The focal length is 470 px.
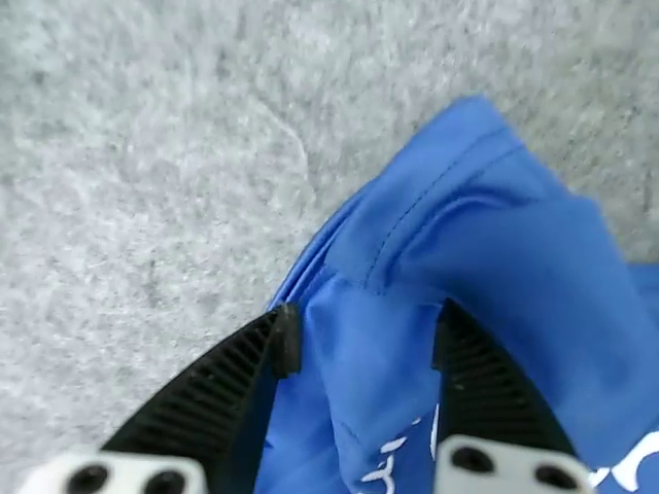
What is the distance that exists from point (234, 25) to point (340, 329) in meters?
0.091

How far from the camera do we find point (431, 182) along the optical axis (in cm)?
12.5

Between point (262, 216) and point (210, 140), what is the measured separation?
2.8 centimetres

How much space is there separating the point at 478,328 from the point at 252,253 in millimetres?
74

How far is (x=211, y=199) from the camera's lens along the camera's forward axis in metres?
0.146

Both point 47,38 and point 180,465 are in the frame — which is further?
point 47,38

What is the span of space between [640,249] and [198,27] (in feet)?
0.508

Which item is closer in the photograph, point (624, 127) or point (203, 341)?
point (624, 127)

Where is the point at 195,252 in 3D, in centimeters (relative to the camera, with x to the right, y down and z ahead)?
(-4.0, 0.4, 15.3)

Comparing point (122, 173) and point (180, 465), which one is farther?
point (122, 173)

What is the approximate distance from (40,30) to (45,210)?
0.172 feet

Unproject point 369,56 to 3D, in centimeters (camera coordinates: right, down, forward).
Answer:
(1.5, -5.1, 13.1)

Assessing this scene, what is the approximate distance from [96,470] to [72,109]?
102 mm

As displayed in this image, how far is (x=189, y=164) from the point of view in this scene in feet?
0.465

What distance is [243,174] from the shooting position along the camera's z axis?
5.65 inches

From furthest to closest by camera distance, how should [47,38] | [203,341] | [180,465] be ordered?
1. [203,341]
2. [47,38]
3. [180,465]

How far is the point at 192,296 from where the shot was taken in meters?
0.160

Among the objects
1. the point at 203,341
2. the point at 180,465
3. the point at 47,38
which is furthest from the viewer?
the point at 203,341

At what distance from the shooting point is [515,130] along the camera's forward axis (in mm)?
140

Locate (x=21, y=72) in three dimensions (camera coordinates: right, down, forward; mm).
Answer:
(-82, -47, 131)

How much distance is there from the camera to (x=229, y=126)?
0.138 metres

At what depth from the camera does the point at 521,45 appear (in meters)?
0.130

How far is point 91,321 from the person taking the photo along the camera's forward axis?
0.163 m
